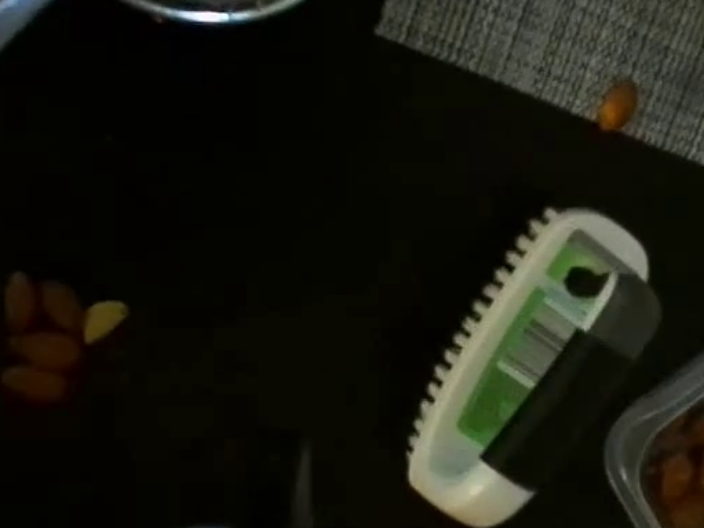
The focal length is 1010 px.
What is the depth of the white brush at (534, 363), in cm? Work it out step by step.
Real size ≈ 10.4 cm
Endpoints: (438, 509), (624, 229)
Size in pixels = √((624 - 438)² + (509 - 229)²) = 336 px
Depth = focal length × real size / size in pixels = 1010 × 10.4 / 336 = 31.3 cm
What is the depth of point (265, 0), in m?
0.237
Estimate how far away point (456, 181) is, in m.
0.323
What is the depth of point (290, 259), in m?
0.318
